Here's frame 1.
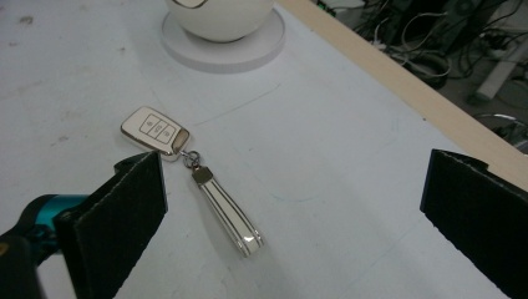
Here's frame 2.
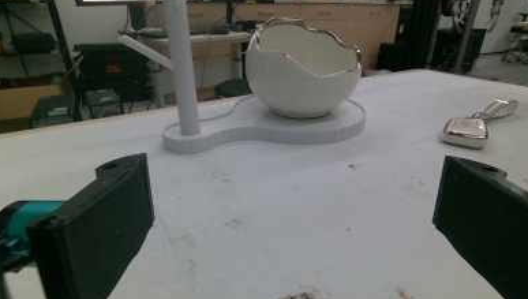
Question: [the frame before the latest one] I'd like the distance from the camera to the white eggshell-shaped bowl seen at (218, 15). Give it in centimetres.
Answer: 28.7

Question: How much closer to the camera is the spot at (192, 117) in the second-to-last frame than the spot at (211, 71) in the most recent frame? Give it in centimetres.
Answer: 148.6

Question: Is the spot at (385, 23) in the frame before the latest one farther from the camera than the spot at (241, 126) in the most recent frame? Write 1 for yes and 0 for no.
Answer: 1

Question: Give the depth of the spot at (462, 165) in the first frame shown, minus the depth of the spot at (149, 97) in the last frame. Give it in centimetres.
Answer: -225.3

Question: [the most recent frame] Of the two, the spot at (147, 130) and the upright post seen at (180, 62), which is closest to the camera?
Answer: upright post seen at (180, 62)

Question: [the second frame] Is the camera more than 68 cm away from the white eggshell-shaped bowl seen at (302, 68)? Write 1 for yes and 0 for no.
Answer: 0

